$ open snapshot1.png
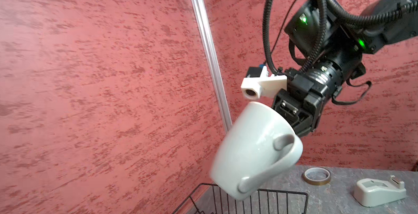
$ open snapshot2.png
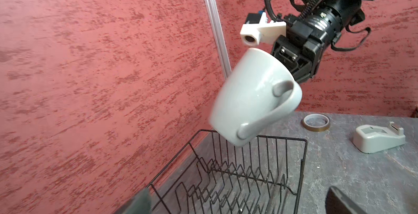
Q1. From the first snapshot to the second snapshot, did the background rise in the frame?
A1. yes

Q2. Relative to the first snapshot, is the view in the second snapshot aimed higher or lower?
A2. lower

